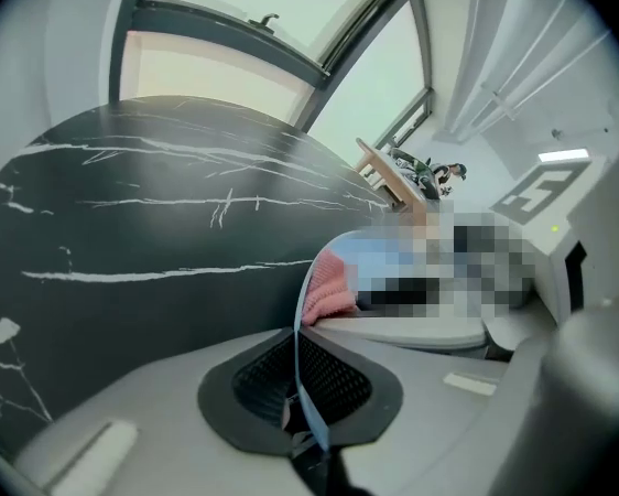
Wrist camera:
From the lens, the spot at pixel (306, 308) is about 118 mm away.
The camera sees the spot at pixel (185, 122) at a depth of 173 mm.
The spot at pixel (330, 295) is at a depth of 125 mm.
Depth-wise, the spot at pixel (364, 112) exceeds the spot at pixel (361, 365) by 1141 mm.
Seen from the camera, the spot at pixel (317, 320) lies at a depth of 118 mm.
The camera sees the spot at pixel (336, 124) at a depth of 1121 mm.
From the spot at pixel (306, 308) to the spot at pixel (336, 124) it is 1443 mm.
